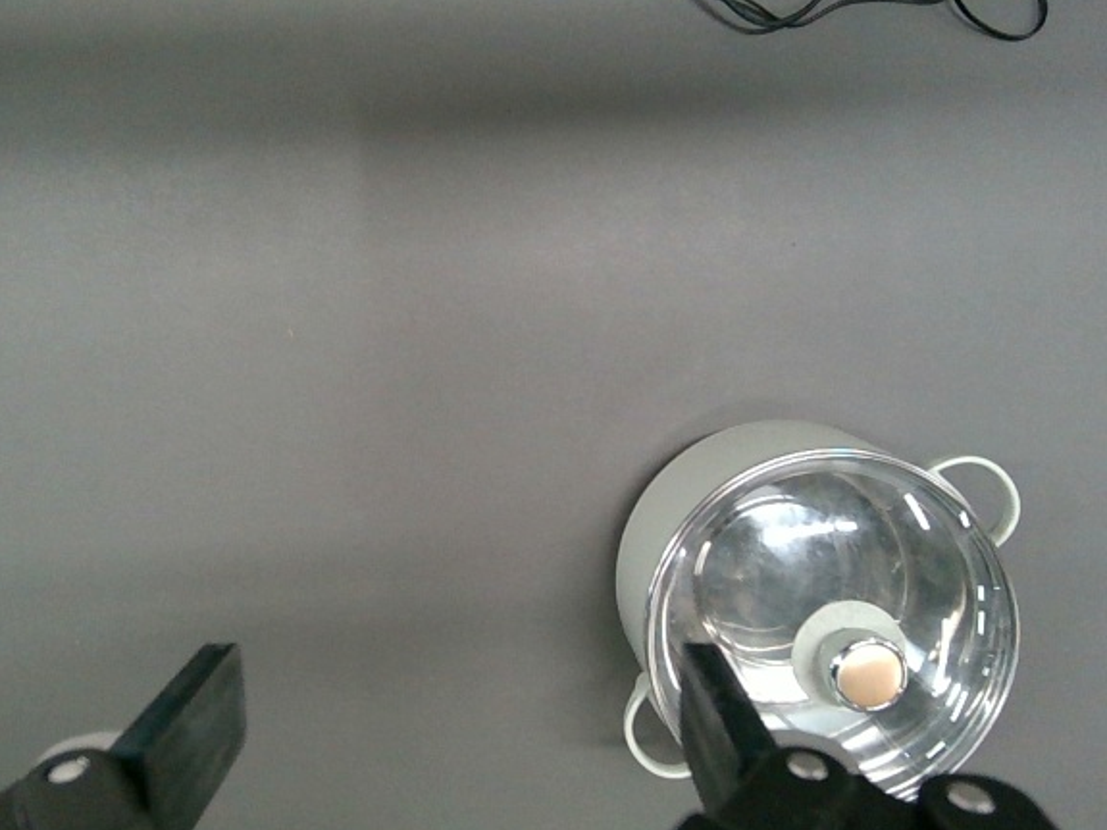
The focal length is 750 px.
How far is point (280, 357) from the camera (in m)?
0.600
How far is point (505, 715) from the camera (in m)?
0.634
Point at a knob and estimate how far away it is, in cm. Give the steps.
Location: (869, 671)
Edge pixels: (833, 683), (905, 668)
Span in the image = √((905 − 833)² + (683 − 668)²) = 74 px
True span ≈ 4.3 cm
Depth = focal length × true span / span in the image = 750 × 4.3 / 74 = 43.6 cm
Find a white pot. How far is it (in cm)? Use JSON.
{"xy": [682, 520], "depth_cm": 49.0}
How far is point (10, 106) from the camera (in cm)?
57.9
